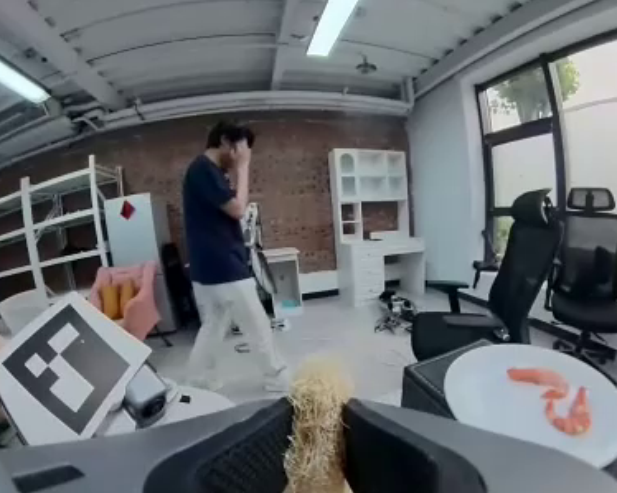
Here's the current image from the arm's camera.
> Under 0.8 m from the camera, the person? Reply YES or NO. Don't guess: give "none" if it isn't shown.
NO
